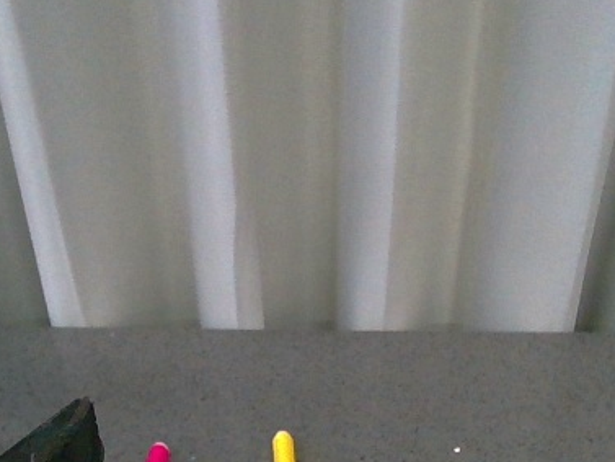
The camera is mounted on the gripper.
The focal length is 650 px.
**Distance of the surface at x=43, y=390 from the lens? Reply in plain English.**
The z-distance from the camera to the surface at x=43, y=390 is 55.9 cm.

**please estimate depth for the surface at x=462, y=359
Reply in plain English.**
The surface at x=462, y=359 has a depth from the camera of 60.0 cm.

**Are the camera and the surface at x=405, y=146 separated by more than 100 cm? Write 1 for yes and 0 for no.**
0

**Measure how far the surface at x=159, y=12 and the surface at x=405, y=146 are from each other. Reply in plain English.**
Measured point to point, the surface at x=159, y=12 and the surface at x=405, y=146 are 23.5 cm apart.

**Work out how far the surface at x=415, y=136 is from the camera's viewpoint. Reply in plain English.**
As far as I can tell, the surface at x=415, y=136 is 57.1 cm from the camera.

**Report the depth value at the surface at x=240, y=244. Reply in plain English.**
The camera is separated from the surface at x=240, y=244 by 61.0 cm.

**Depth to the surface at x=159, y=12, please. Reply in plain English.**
The camera sees the surface at x=159, y=12 at a depth of 55.0 cm.

